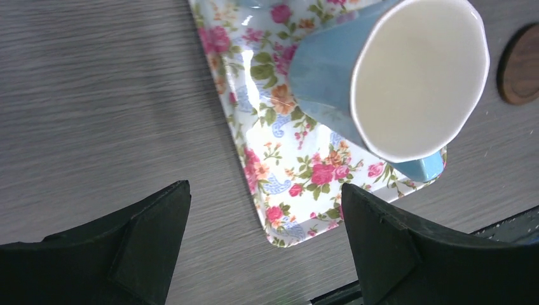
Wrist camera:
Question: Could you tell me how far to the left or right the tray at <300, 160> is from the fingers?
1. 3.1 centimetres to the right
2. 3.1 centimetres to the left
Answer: 1

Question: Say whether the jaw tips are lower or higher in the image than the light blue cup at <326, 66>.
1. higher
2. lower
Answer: 2

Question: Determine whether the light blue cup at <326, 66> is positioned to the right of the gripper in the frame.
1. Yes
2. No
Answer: 1

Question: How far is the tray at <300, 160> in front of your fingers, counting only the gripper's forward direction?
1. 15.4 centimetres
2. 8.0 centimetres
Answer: 2

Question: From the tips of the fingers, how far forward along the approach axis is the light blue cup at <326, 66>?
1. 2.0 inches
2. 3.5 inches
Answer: 1

